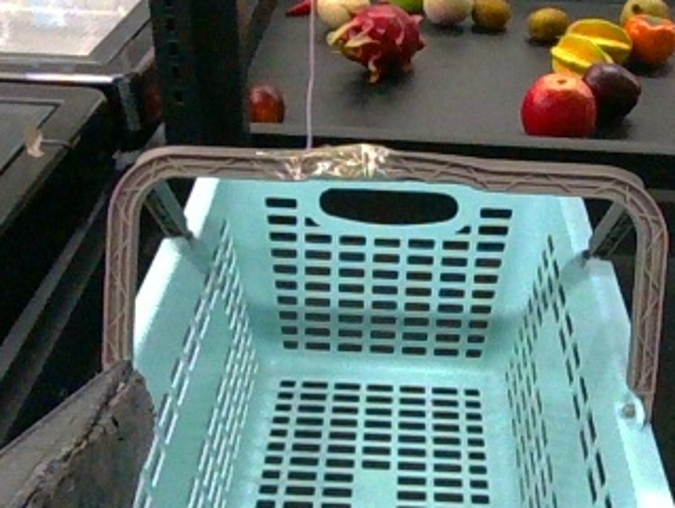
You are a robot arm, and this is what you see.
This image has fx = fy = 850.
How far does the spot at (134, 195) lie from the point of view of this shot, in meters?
0.451

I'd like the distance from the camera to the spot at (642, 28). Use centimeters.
130.5

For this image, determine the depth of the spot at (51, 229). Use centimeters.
76.2

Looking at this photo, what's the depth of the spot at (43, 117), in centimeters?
82.8

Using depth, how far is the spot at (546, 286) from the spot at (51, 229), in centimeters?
43.2

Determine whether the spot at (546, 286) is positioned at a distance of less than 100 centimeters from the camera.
yes

